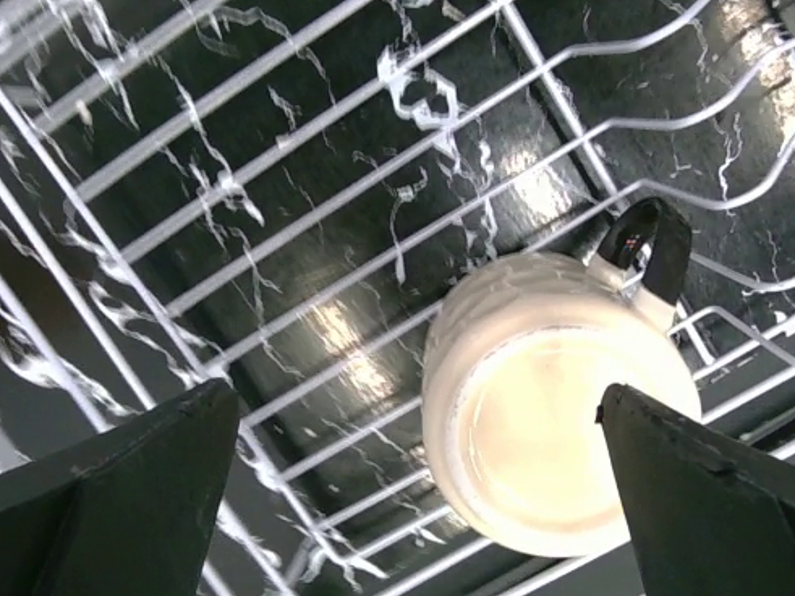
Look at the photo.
(1) In this wrist-cam shot, is the cream cup at (557, 404) on the left or the right side of the fingers?
Solution: right
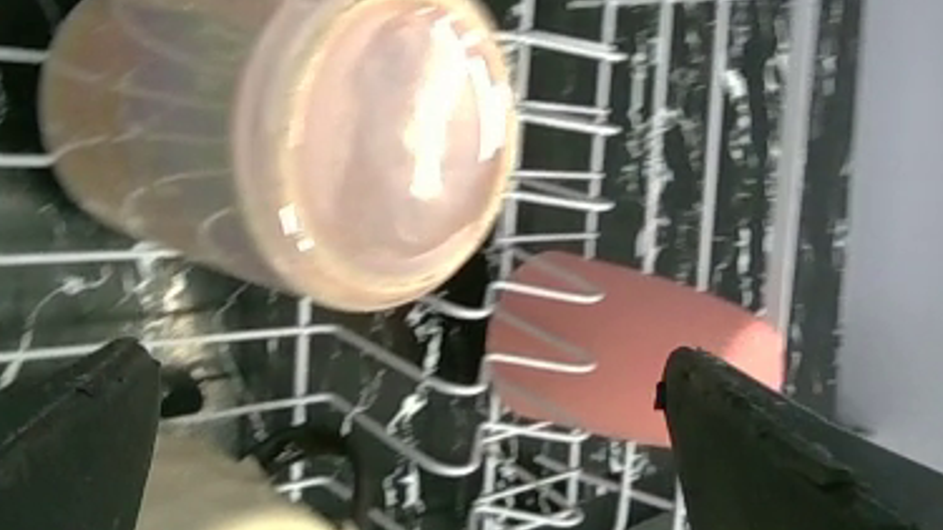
(2) In this wrist-cam shot, is the pinkish mug at (280, 94) on the left or the right side of the fingers?
Solution: left
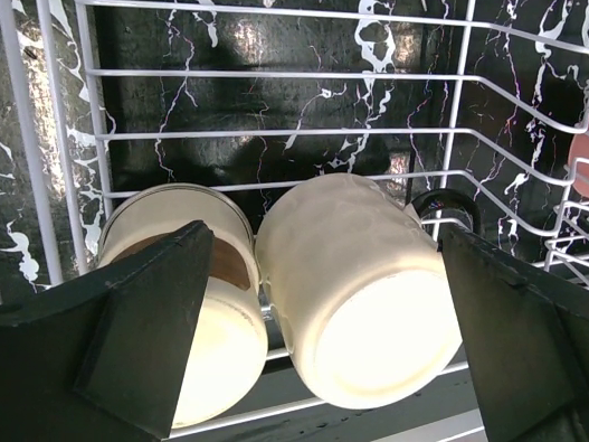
(3) In this wrist-cam shot, is the cream cups at (362, 297) on the left or the right side of the fingers?
Solution: right
